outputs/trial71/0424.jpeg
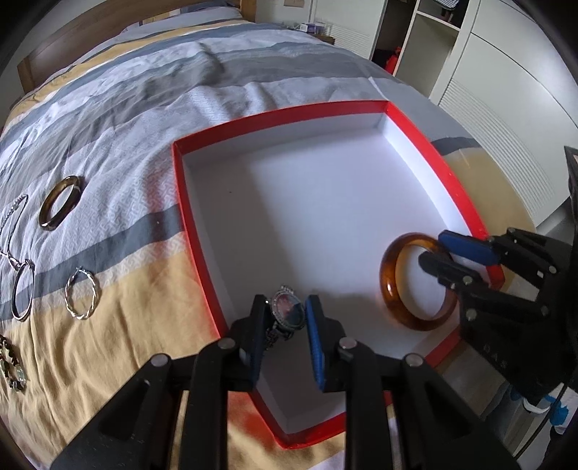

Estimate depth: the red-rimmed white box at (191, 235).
11.3 centimetres
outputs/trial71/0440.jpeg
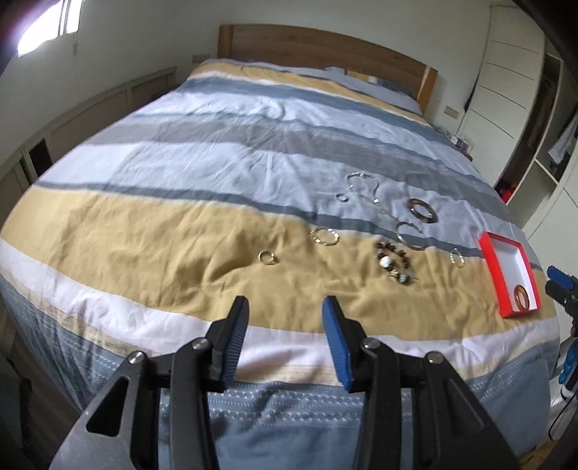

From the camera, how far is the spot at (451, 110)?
139.8 centimetres
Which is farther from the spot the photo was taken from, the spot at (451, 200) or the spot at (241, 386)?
The spot at (451, 200)
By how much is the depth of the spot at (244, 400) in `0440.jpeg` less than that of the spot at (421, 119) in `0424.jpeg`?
8.0 centimetres
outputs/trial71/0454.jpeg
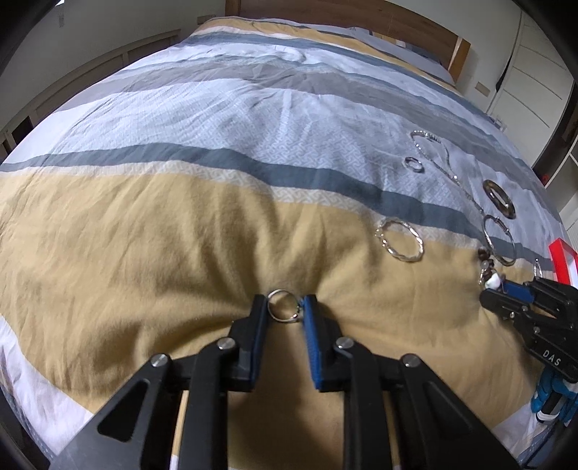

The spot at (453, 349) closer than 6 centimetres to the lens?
Nope
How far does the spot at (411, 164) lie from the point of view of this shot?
18.8 centimetres
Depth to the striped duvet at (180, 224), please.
11.4 centimetres
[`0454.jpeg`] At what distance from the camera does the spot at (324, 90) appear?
26.7 centimetres
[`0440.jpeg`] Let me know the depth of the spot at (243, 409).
16.0 centimetres
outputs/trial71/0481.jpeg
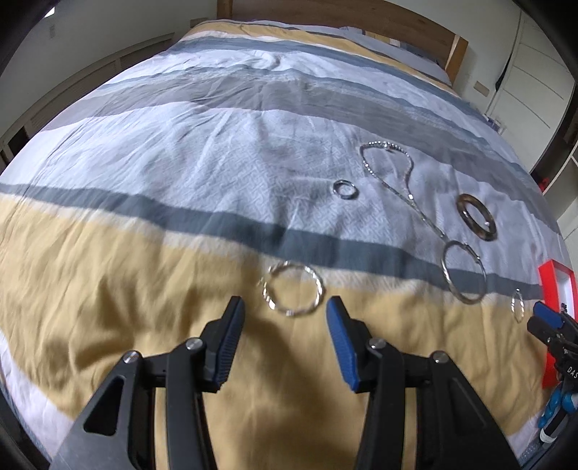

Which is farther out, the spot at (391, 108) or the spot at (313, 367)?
The spot at (391, 108)
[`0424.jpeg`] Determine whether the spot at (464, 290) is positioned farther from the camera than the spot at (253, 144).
Nope
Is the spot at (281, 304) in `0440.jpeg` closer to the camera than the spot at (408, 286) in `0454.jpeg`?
Nope
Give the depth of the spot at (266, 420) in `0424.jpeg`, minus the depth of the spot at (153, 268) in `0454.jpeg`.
-2.0 centimetres
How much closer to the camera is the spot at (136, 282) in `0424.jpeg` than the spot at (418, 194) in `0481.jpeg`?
8.5 centimetres
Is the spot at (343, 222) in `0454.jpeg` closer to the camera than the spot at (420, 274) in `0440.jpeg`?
Yep
